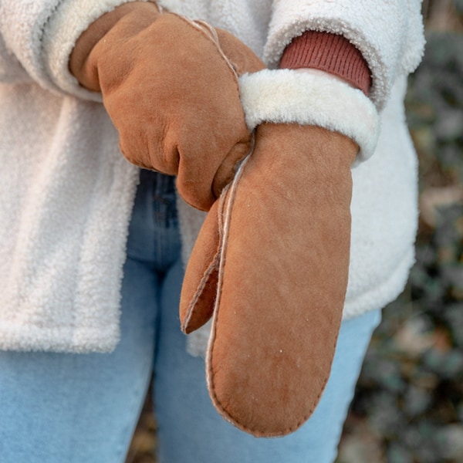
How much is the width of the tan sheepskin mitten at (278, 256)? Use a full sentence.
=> To fit around the tan sheepskin mitten at (278, 256), the fingers should spread 11.0 cm.
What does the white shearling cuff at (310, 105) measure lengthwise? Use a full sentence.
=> The estimated length of the white shearling cuff at (310, 105) is 11.1 cm.
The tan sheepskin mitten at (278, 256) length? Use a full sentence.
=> The actual length of the tan sheepskin mitten at (278, 256) is close to 26.1 cm.
